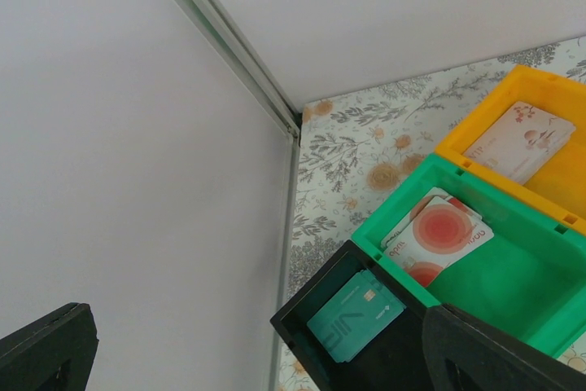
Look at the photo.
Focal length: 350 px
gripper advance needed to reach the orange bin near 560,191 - 251 millimeters.
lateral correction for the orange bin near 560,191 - Right.
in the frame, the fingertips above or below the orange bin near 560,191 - Below.
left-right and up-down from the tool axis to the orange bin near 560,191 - Right by 303 millimeters / down by 73 millimeters.
